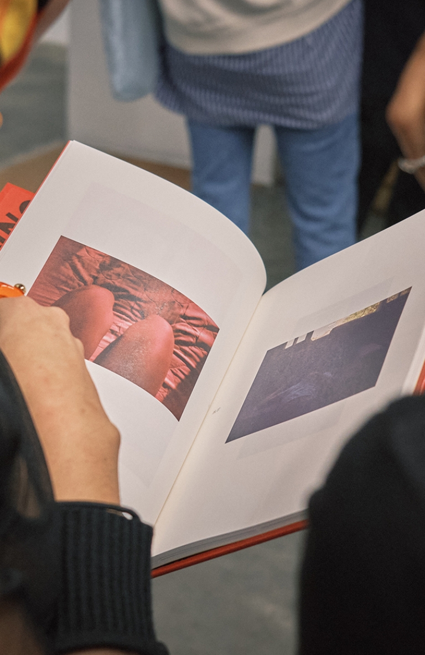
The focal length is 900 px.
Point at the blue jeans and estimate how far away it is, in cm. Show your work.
Pixel: (302, 176)
Endpoints: (193, 151), (356, 202)
Apparent size = sqrt((356 - 193)^2 + (202 - 151)^2) = 171 px
True size ≈ 42.0 cm
Depth = focal length * true size / apparent size = 900 * 42.0 / 171 = 221.1 cm
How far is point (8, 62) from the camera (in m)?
0.95
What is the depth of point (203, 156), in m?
2.18
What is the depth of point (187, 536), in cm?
126.4
